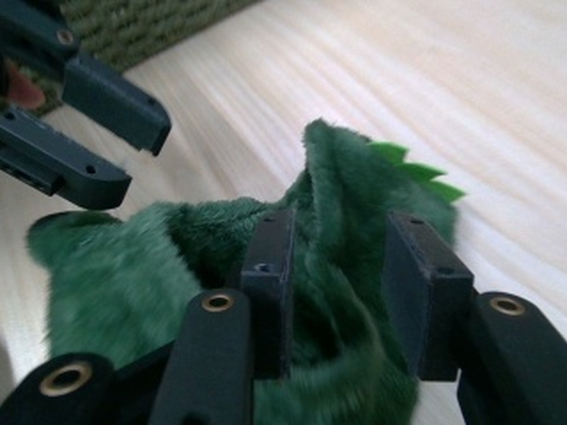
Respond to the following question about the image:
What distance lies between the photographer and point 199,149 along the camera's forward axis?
0.229 meters

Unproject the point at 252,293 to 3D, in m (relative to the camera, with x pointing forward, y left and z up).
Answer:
(0.070, 0.006, -0.015)

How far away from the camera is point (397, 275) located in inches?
3.30

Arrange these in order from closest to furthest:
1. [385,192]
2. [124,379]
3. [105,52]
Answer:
[124,379] < [385,192] < [105,52]

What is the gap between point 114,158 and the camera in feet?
0.782

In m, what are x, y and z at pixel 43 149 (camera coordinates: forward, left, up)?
(0.119, 0.073, 0.019)

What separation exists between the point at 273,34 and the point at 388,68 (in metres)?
0.087

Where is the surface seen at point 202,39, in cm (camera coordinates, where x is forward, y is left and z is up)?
(27.8, 5.8, 12.4)

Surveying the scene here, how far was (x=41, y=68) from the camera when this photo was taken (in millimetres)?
150

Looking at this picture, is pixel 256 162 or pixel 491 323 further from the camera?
pixel 256 162

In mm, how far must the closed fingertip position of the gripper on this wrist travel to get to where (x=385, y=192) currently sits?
44

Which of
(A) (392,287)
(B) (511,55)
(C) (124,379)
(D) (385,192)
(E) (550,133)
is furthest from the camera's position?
(B) (511,55)

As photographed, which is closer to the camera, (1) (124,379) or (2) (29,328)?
(1) (124,379)

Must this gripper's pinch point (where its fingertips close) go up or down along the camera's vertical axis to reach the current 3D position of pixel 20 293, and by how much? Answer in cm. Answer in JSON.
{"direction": "down", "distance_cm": 3.3}

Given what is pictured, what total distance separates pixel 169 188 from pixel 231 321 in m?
0.169

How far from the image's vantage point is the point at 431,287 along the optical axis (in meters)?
0.067

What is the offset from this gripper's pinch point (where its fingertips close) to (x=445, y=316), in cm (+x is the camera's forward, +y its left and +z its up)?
(-4.3, -1.6, -1.0)

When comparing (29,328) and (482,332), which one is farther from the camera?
(29,328)

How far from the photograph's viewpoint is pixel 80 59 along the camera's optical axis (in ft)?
0.477

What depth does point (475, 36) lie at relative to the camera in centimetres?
23.4

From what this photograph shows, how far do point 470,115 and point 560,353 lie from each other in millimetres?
182

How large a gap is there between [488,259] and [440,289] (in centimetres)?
12.0

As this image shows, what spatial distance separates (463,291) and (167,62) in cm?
26.3

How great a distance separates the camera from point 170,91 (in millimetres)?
257

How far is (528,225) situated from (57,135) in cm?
19.3

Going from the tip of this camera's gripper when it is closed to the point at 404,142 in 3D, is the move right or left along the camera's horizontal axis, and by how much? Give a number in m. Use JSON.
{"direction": "right", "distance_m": 0.052}

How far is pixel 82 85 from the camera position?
0.477 ft
